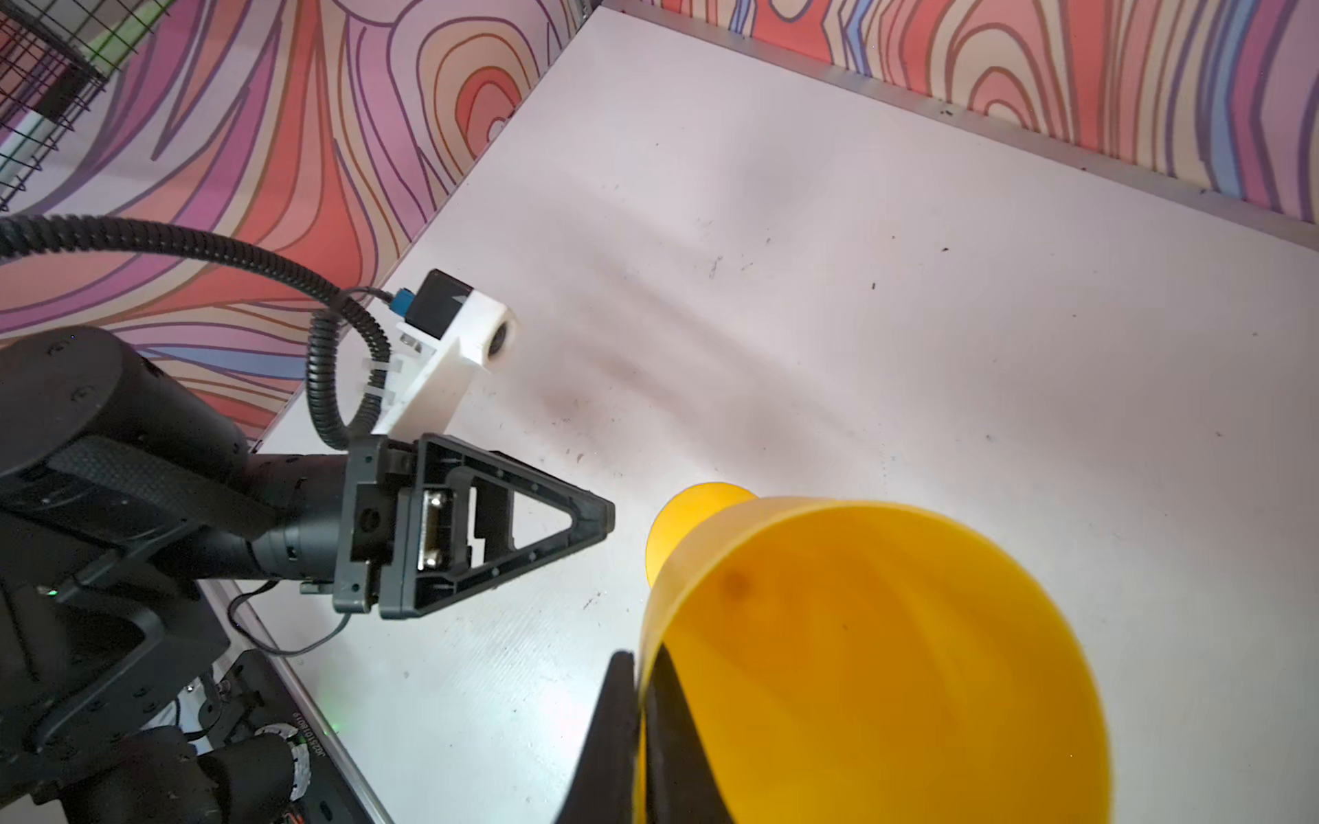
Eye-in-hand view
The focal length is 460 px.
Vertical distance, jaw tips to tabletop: 270 millimetres
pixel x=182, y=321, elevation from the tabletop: 86 millimetres
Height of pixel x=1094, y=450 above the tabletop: 0 millimetres
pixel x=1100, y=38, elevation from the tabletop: 54 millimetres
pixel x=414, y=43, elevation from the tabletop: 86 millimetres
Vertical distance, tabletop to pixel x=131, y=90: 204 millimetres
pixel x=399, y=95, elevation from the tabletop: 67 millimetres
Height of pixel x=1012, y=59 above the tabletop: 27 millimetres
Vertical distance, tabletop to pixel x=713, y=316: 0 millimetres
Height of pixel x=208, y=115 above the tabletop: 164 millimetres
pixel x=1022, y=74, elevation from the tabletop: 20 millimetres
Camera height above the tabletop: 372 millimetres
